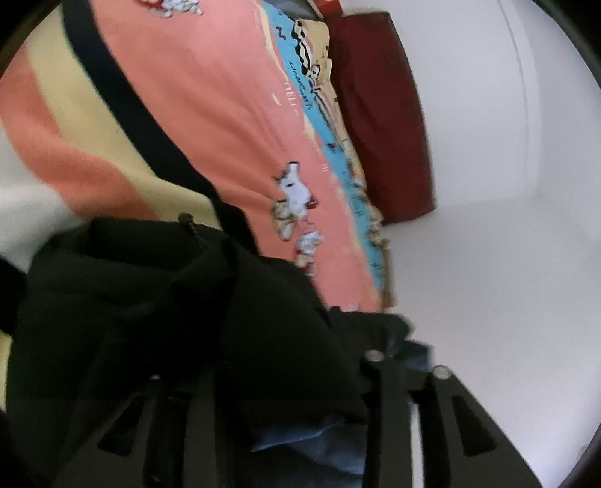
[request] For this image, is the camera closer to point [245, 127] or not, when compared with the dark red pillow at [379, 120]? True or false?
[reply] True.
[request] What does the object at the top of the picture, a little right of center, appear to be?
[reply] A dark red pillow or cushion
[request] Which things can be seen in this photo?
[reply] Black cloth item, patterned sheet, dark red pillow, white wall, gripper fingers
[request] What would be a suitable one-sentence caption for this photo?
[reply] A gripper reaches toward a dark cloth item lying on a colorful cartoon-print sheet.
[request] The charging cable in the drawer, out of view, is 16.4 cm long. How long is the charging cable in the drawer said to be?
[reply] 16.4 cm
